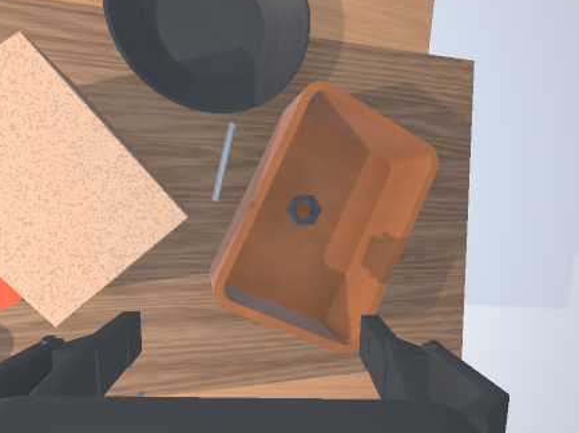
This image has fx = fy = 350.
fingertip plane to the block near (0, 293) (centimeters)	7.7
gripper advance to level with the plate near (209, 31) (centimeters)	14.7
the box near (46, 181) sideways distance from gripper (centimeters; count right as positive)	-11.2
required lateral move for the driver bit near (223, 162)	left
the plate near (209, 31) in-plane gripper correction (centimeters; count right and up as positive)	[-4.5, 19.3]
offset to the bin near (351, 226), gripper frame (centimeters; count right and up and forward as positive)	[8.0, 2.7, 16.5]
the nut near (312, 206) sideways correction (centimeters; use signs: + is right)	4.2
gap fingertips the spot at (227, 102) (centimeters)	18.8
